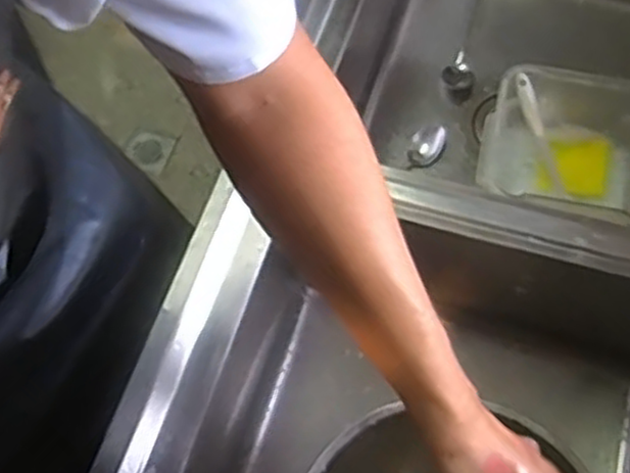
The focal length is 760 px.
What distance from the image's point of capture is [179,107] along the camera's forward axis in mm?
1646

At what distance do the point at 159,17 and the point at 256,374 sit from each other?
55.1 centimetres

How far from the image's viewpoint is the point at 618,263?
0.665 meters

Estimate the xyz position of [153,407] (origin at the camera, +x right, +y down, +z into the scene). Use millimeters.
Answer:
(-135, 143, 641)

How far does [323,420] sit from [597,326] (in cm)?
32.7

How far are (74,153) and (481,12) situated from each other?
683 mm

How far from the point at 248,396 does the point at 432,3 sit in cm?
64.8

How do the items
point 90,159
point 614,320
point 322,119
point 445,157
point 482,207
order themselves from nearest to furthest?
point 322,119 → point 90,159 → point 482,207 → point 614,320 → point 445,157

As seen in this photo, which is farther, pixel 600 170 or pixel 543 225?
pixel 600 170

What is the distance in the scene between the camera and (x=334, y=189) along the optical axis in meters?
0.453

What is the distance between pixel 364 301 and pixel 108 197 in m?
0.276

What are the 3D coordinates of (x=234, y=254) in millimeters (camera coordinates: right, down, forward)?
(-74, 17, 700)

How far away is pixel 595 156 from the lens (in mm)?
883

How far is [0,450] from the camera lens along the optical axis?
1.901 feet

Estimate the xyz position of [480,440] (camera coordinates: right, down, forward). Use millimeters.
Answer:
(107, 131, 485)

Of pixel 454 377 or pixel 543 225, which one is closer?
pixel 454 377

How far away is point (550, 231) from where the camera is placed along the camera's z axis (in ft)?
2.237

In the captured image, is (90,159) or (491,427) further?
(90,159)

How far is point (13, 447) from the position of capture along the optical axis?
0.587m

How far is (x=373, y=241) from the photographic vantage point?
46.6cm

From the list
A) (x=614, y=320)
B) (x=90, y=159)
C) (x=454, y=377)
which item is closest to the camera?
(x=454, y=377)

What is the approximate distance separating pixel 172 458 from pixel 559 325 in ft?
1.529

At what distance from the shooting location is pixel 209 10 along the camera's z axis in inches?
13.94
